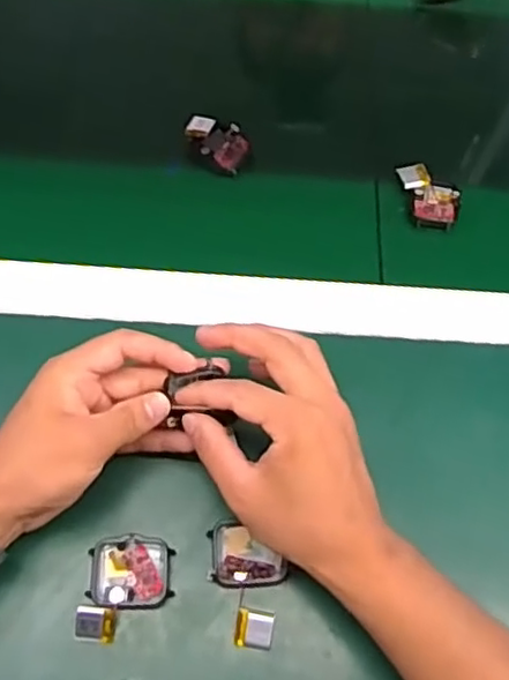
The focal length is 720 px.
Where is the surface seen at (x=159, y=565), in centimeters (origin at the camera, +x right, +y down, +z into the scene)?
(-5.5, 12.9, 42.3)

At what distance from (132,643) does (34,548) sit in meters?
0.077

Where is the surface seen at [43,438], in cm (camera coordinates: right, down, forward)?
(-11.1, 5.1, 37.9)

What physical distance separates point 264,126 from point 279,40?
0.131 metres

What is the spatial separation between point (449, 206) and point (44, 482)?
351mm

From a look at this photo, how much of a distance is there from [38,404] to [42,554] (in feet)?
0.306

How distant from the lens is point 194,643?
16.19 inches

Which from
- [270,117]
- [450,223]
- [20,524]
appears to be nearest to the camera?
[20,524]

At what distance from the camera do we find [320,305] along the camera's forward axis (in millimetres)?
500

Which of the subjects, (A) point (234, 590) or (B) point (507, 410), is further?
(B) point (507, 410)

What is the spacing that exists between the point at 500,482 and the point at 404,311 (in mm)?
126

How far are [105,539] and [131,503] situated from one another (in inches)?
1.04

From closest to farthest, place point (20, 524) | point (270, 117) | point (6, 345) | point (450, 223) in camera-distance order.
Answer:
point (20, 524)
point (6, 345)
point (450, 223)
point (270, 117)

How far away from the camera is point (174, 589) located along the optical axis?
0.423 m

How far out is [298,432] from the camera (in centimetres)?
36.7

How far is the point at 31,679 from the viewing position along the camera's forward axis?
0.396 m

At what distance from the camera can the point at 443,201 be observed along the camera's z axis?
54.2cm

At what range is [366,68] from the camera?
1.085 meters

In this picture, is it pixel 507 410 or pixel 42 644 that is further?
pixel 507 410

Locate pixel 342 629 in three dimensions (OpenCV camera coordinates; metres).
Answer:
(0.050, 0.164, 0.419)

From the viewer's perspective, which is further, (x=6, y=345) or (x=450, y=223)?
(x=450, y=223)

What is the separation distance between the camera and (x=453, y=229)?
1.773ft

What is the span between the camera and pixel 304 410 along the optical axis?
0.373 metres
